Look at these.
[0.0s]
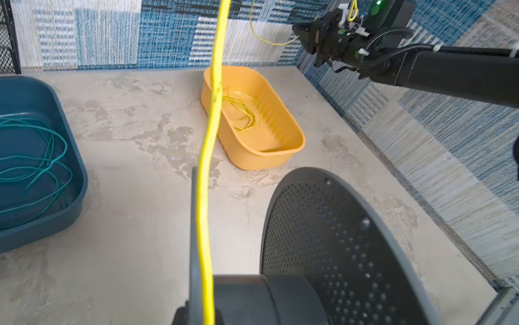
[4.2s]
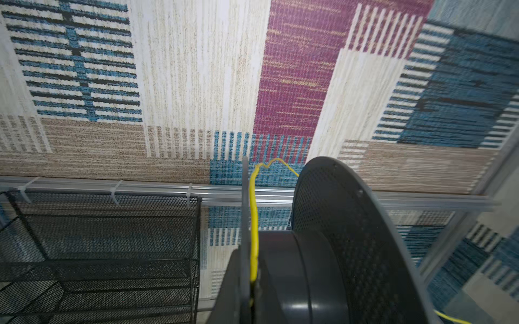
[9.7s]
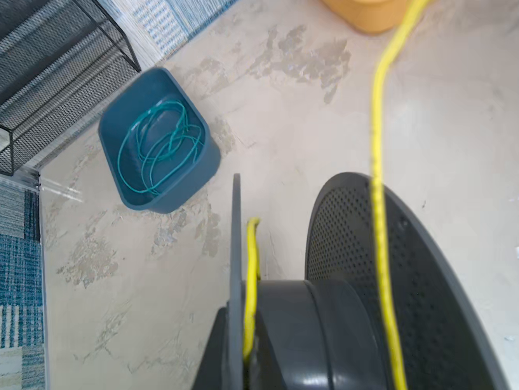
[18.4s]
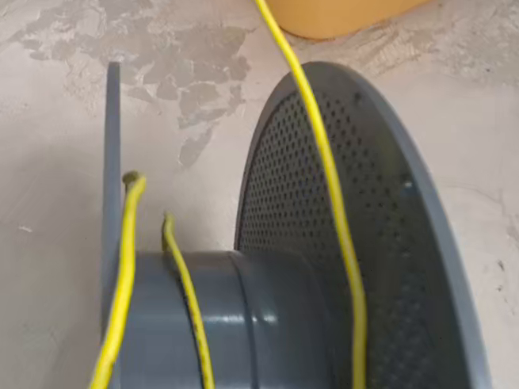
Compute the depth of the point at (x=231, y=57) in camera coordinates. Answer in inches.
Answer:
Looks like 15.2 inches.
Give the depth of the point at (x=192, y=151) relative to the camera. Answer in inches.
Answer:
I'd estimate 13.7 inches.
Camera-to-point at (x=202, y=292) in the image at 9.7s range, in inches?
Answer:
Approximately 14.1 inches.
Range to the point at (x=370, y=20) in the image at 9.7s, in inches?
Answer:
The camera is 14.5 inches from the point at (x=370, y=20) in the image at 9.7s.
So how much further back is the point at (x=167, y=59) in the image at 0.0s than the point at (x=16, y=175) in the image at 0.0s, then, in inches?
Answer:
By about 12.9 inches.
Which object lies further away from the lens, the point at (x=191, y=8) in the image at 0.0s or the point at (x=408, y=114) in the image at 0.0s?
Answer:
The farther one is the point at (x=408, y=114) in the image at 0.0s.
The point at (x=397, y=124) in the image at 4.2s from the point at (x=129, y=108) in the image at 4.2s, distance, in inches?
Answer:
Close to 21.3 inches.
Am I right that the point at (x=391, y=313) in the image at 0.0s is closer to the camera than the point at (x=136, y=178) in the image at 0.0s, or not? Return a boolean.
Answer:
true
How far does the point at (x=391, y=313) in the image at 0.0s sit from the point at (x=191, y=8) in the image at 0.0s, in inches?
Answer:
Looks like 25.8 inches.
